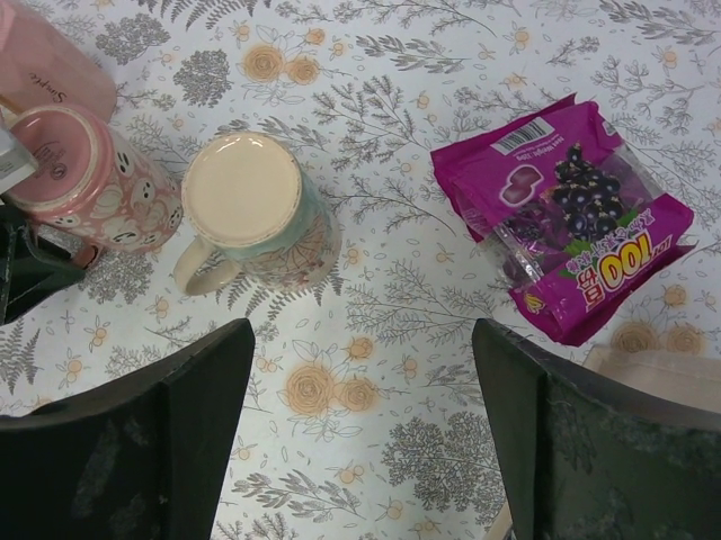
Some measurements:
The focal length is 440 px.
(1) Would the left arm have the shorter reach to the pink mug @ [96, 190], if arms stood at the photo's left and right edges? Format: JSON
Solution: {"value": "yes"}
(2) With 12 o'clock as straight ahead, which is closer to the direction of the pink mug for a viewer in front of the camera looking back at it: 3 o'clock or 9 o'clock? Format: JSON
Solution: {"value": "3 o'clock"}
